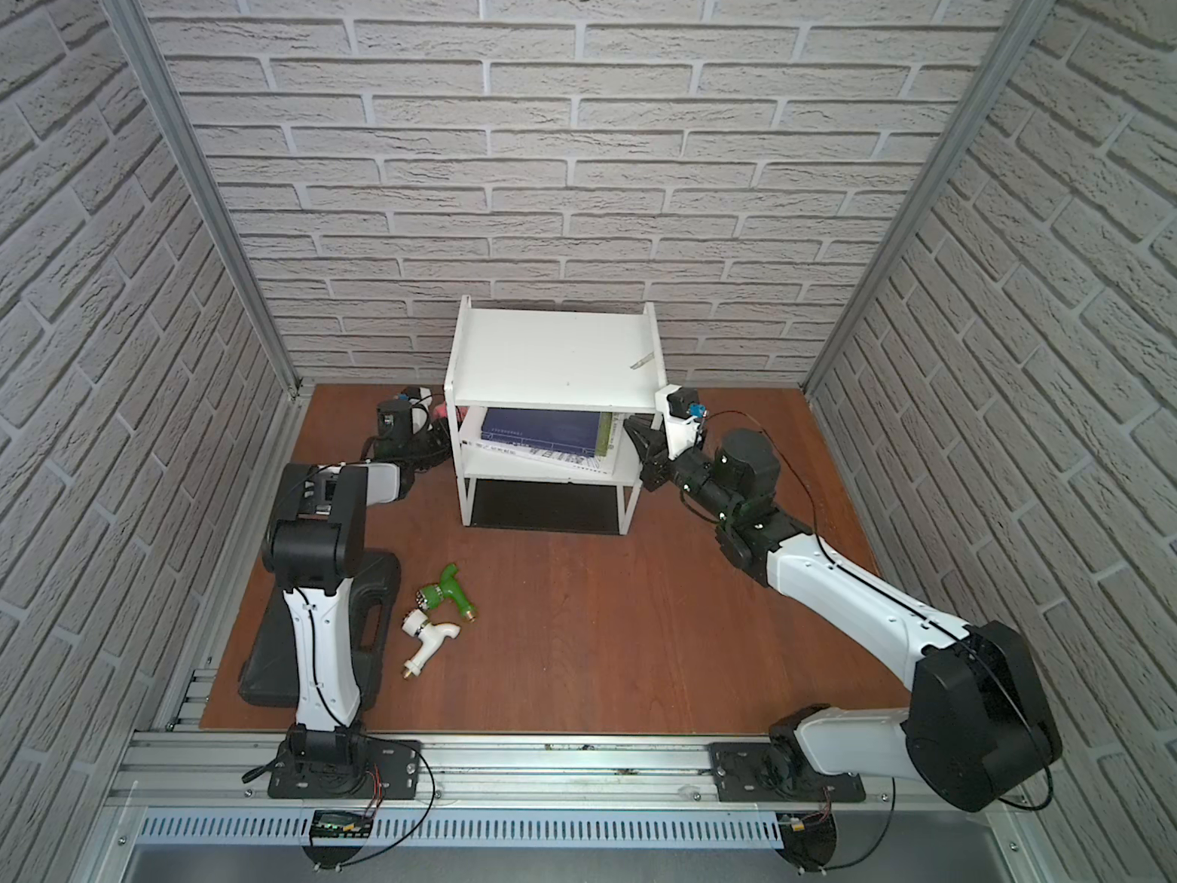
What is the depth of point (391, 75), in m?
0.792
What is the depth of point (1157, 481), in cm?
57.7
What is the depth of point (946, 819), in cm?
75.5
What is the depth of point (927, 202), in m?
0.900
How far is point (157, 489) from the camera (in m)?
0.816
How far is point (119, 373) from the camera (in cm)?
73.0
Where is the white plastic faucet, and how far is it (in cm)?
(429, 635), 85.9 cm
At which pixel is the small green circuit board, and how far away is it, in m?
(324, 823), 0.735 m
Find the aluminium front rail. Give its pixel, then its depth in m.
(515, 776), 0.768 m
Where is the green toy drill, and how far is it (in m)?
(429, 597), 0.883 m
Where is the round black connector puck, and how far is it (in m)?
(809, 841), 0.712 m
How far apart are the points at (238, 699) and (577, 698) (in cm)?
48.7
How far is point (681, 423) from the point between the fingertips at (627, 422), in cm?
13.4
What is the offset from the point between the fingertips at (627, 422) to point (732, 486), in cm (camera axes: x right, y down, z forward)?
9.3, 7.9, -16.0
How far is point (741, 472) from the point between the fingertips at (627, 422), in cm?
21.3
